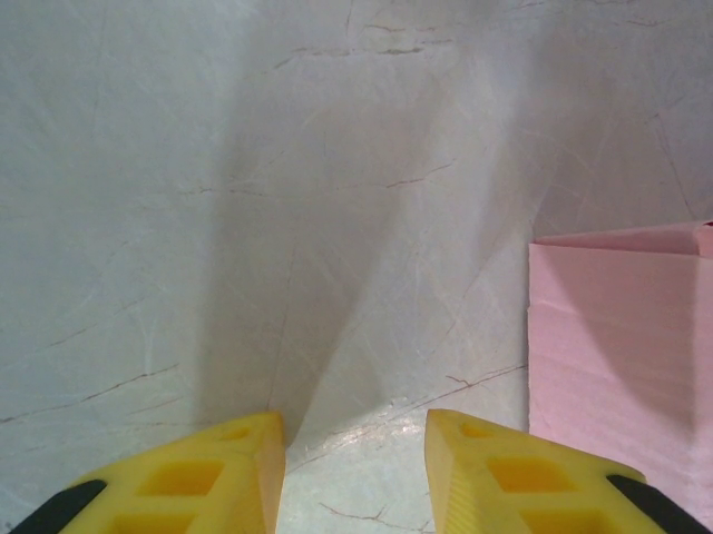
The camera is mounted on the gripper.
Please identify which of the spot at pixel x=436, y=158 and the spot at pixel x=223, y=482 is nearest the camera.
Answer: the spot at pixel x=223, y=482
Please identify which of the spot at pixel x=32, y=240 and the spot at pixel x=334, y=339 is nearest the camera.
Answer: the spot at pixel x=32, y=240
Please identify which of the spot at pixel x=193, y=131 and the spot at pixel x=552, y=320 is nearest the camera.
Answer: the spot at pixel x=193, y=131
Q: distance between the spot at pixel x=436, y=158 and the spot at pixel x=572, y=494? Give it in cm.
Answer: approximately 6.9 cm
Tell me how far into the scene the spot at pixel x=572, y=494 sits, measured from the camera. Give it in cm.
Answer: approximately 5.9 cm
